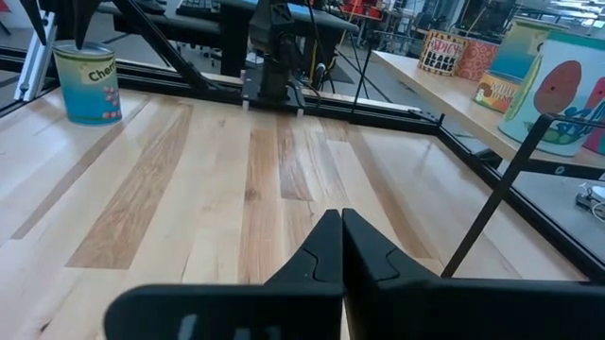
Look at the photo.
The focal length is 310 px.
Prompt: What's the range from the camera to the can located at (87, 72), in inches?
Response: 15.1 in

